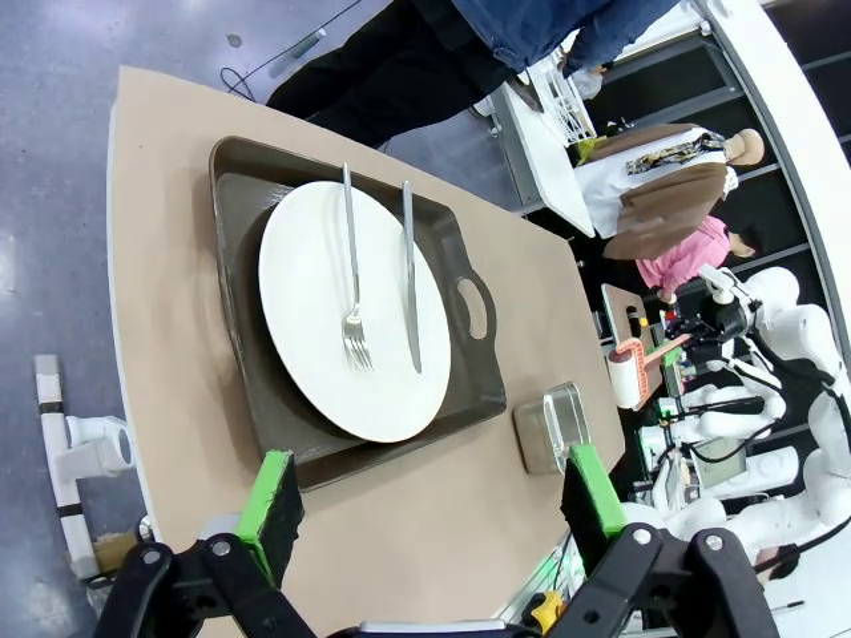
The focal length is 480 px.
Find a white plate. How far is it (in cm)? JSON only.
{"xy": [388, 404], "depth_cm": 44.1}
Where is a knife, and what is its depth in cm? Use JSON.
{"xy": [406, 186], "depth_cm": 54.0}
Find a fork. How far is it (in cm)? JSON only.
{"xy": [353, 326], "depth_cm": 43.4}
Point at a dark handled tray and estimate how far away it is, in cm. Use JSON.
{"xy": [253, 173], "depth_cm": 39.7}
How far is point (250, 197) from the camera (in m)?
0.39
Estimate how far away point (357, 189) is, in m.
0.48
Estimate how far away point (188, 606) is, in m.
0.09
